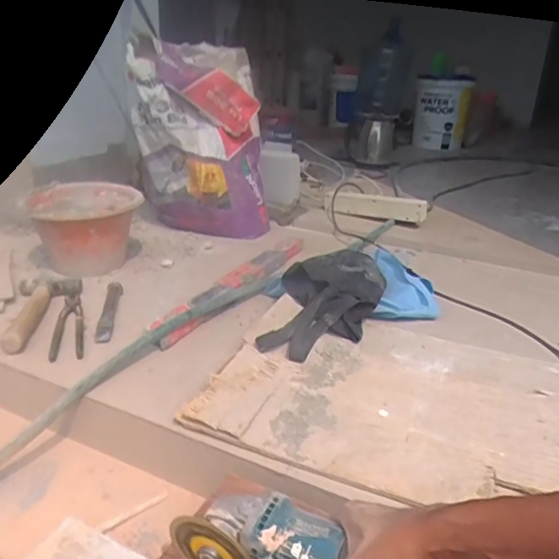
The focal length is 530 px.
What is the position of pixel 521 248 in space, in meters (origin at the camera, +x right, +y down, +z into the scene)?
(0.640, -0.082, 1.392)

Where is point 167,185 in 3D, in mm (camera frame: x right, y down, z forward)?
(-297, -250, 1398)

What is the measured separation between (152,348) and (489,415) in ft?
1.76

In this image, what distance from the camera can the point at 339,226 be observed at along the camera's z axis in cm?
146.3

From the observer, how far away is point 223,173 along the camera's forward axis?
1372 mm

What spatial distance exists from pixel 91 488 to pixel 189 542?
0.892 feet

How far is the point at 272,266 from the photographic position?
3.860 ft

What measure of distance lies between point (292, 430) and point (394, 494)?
0.510ft

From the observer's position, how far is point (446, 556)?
0.43 m

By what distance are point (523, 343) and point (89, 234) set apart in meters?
0.90

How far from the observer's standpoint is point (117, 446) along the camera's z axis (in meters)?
0.77

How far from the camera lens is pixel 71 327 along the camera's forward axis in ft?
3.08

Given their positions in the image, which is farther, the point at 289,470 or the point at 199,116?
the point at 199,116

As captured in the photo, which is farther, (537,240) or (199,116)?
(537,240)

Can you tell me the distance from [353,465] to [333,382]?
170 mm

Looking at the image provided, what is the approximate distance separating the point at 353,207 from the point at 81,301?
34.35 inches

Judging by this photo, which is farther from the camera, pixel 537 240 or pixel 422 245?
pixel 537 240

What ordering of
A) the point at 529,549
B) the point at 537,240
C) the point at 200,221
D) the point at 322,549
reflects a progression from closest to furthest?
1. the point at 529,549
2. the point at 322,549
3. the point at 200,221
4. the point at 537,240

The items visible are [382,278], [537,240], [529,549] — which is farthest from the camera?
[537,240]

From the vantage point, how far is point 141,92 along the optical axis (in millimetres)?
1283

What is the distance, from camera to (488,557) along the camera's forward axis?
1.386ft

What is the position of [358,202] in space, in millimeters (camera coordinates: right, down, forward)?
(242, -237, 1613)

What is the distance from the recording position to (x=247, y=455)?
67.0 centimetres
